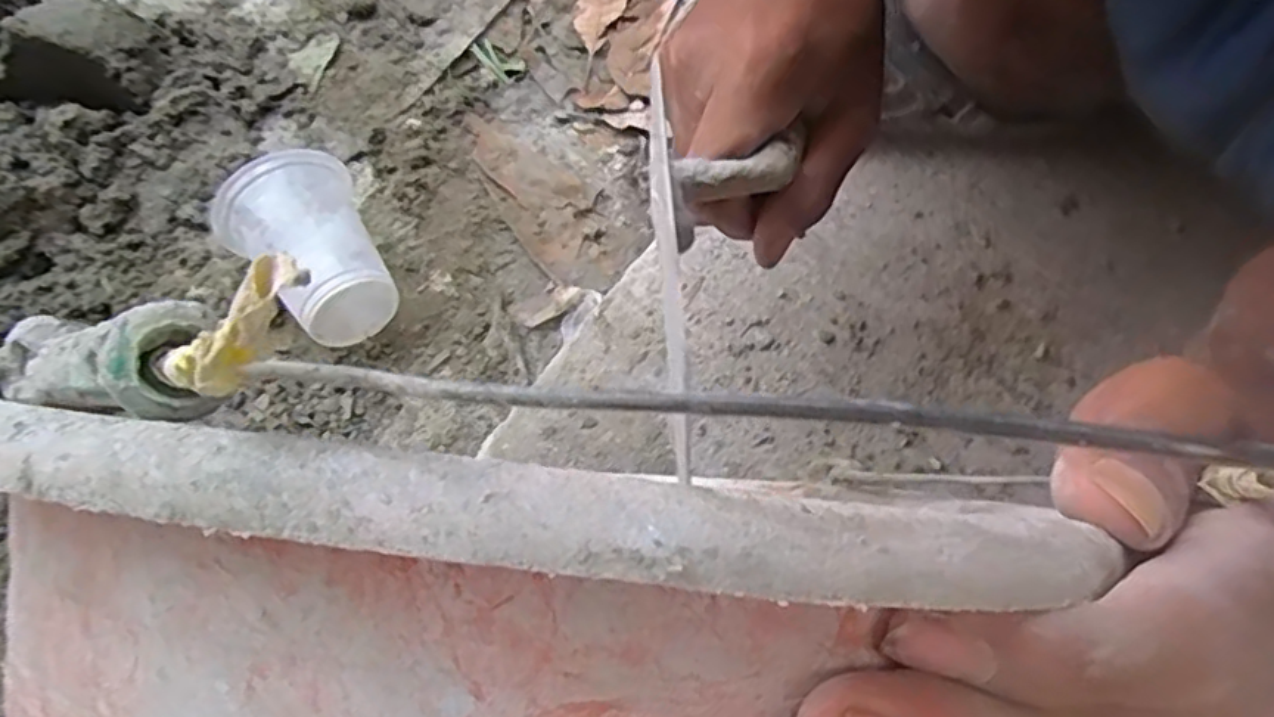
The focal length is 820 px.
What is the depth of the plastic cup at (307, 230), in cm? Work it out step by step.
Edges: (242, 166), (392, 320)
Real span ≈ 13.5 cm
Apparent span = √((392 − 242)² + (320 − 166)²) = 215 px
Depth = focal length × real span ÷ apparent span = 820 × 13.5 ÷ 215 = 51.5 cm
